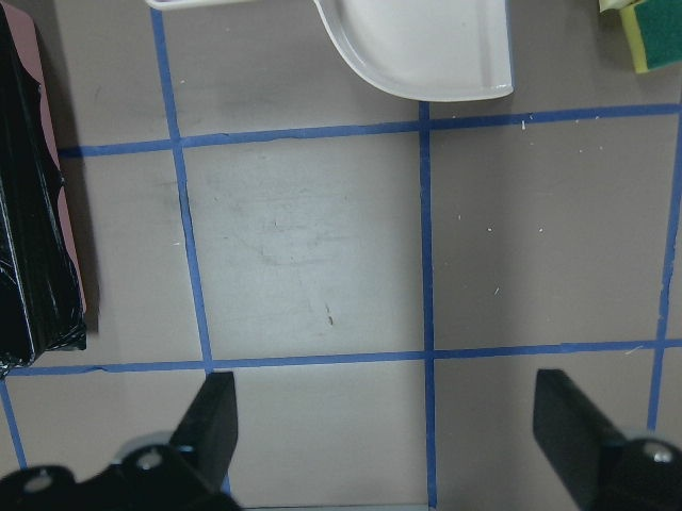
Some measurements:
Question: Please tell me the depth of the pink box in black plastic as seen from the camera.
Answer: 443 millimetres

